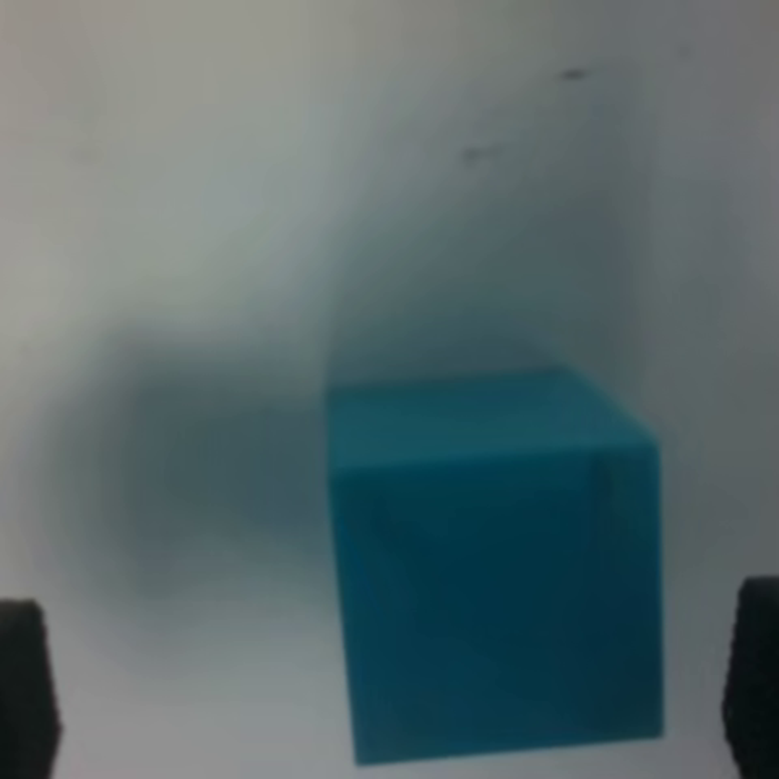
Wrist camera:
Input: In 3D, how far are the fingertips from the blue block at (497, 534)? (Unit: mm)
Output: Around 23 millimetres
